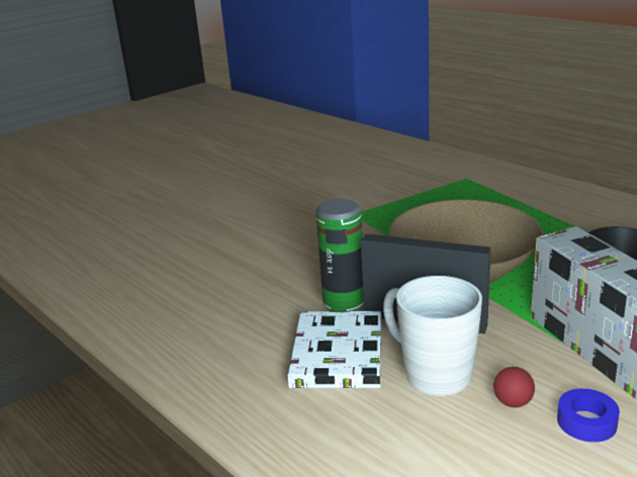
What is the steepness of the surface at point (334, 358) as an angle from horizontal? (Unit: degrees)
0 deg
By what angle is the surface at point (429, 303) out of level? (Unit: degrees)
86 deg
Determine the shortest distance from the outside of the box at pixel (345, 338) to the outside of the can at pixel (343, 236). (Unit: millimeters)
18 mm
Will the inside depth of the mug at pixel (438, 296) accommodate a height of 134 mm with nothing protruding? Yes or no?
no
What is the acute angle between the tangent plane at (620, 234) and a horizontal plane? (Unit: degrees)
63 deg
